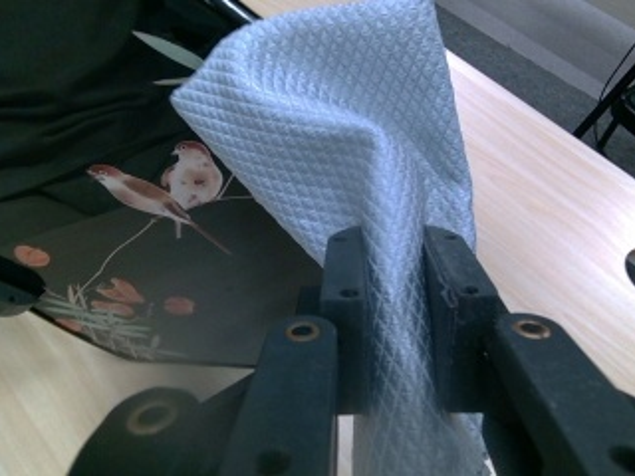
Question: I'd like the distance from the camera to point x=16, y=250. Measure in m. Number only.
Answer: 0.206

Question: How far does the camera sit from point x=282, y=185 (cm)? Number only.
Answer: 11.5

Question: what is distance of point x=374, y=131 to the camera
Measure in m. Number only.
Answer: 0.103

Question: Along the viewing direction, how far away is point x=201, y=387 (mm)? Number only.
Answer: 290

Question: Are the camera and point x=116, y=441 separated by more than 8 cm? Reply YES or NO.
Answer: NO.

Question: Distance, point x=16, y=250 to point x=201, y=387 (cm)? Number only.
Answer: 13.8

